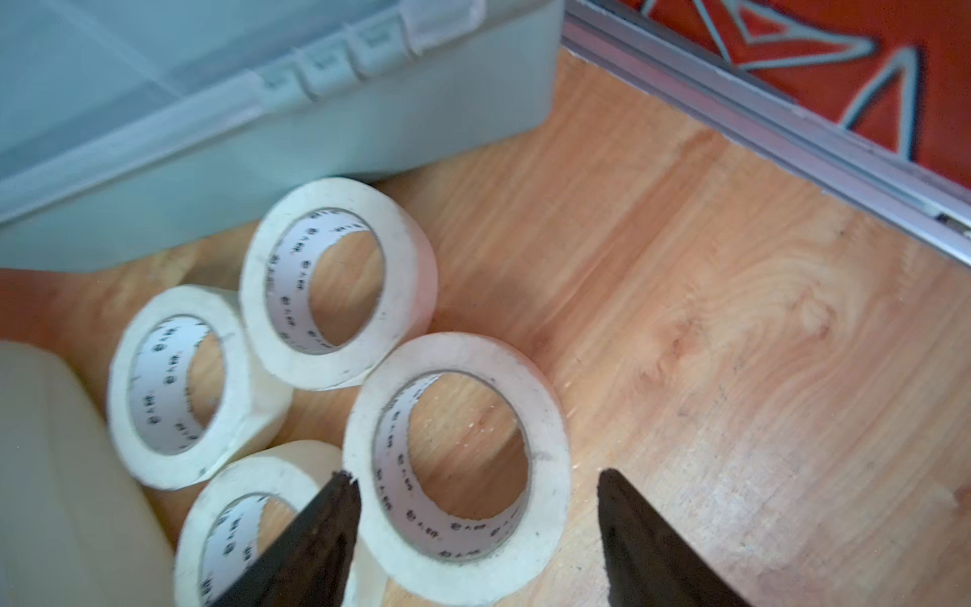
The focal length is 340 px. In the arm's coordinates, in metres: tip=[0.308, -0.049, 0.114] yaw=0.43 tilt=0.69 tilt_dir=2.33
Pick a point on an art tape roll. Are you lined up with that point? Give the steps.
Art tape roll: at (460, 561)
Spot straight below the gripper: (523, 425)
Offset right in the image ≈ -0.025 m
Offset up in the image ≈ -0.052 m
Image right, in the arm's axes = (cos(yaw), sin(yaw)) = (cos(0.43), sin(0.43)) = (0.909, 0.417)
Image up, in the arm's axes = (-sin(yaw), cos(yaw)) = (-0.417, 0.909)
Move = offset right · image right + offset up · image up = -0.025 · (0.909, 0.417) + (-0.052) · (-0.417, 0.909) = (-0.001, -0.058) m
Goal = tip + move = (0.308, -0.049) + (-0.001, -0.058) = (0.307, -0.107) m
Distance to move = √((-0.001)² + (-0.058)²) = 0.058 m
Lined up (within 0.02 m)? 0.058 ≥ 0.02, so no
